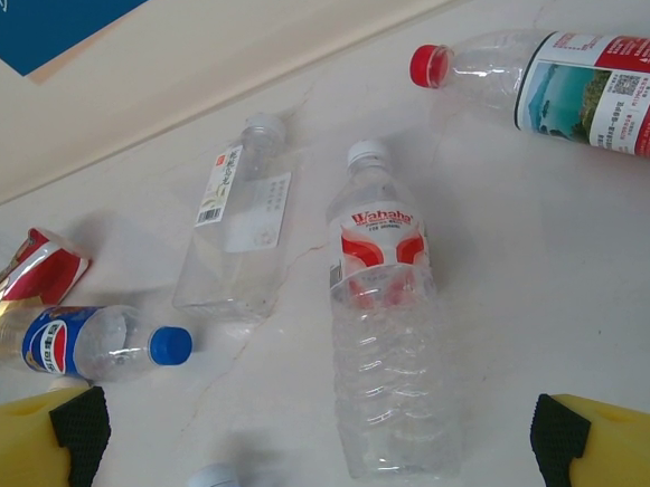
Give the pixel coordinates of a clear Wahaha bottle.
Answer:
[384, 322]

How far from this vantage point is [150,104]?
0.559 m

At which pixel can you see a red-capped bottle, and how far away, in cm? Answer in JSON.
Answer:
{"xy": [563, 79], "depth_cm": 26.8}

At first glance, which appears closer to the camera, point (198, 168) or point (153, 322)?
point (153, 322)

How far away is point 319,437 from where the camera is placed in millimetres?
284

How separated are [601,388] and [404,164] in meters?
0.208

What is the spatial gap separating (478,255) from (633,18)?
217mm

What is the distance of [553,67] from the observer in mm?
272

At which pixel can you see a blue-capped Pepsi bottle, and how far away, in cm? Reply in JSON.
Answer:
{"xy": [94, 343], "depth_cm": 35.1}

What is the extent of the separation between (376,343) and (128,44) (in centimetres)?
44.8

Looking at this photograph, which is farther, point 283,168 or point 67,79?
point 67,79

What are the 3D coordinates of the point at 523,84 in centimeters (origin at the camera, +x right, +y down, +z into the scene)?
(12.7, -10.2, 28.5)

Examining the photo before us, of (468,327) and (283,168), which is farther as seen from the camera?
(283,168)

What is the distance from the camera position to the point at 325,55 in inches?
19.56

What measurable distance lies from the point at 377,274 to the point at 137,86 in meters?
0.441

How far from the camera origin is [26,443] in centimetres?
6.8

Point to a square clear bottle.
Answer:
(239, 225)

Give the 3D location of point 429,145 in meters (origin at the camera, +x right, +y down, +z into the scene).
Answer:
(0.084, -0.079, 0.359)

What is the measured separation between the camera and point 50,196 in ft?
2.058

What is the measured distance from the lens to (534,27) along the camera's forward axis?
36.9cm

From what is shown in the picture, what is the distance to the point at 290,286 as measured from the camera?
35.3 cm
